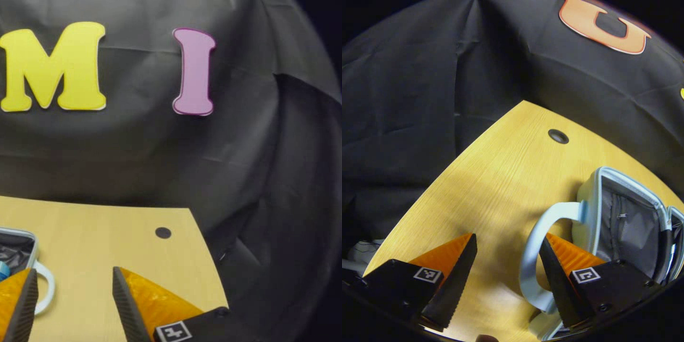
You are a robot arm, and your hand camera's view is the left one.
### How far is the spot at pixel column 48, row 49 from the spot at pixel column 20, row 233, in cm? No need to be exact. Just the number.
67

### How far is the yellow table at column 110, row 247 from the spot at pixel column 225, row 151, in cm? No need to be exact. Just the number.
58

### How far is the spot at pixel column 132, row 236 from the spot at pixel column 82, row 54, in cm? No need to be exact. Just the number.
69

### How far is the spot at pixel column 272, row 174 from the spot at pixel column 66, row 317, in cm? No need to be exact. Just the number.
102

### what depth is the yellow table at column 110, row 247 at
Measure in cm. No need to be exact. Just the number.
64

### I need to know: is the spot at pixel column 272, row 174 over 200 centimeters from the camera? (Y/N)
N.

